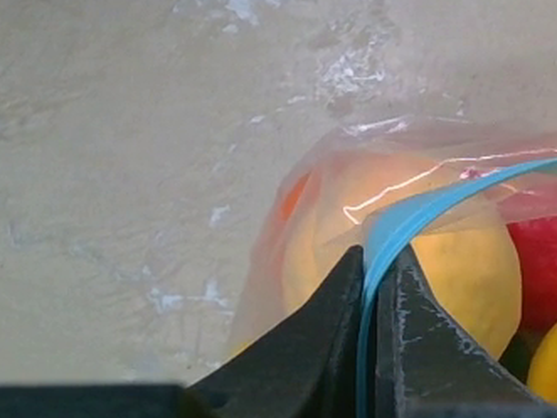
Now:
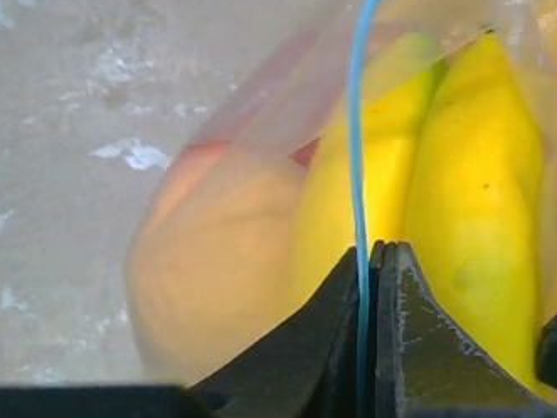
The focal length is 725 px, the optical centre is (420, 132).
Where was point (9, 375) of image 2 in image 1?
[201, 367]
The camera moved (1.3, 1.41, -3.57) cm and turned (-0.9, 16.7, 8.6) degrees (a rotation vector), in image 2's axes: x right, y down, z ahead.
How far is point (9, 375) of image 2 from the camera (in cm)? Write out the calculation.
Same point in image 1: (201, 367)
Lens distortion: small
Corrected for the turn = (201, 367) rotated by (0.9, -16.7, -8.6) degrees = (-12, 437)
Parallax in y = 437 − 375 = 62 px
Pixels from centre = 437 − 132 = 305 px
Depth = (focal length × move down − pixels from centre × move ahead) ÷ parallax = (725 × 1.41 − 305 × (-3.57)) ÷ 62 = (1022.25 − (-1088.85)) ÷ 62 = 2111.1 ÷ 62 = 34.0 cm
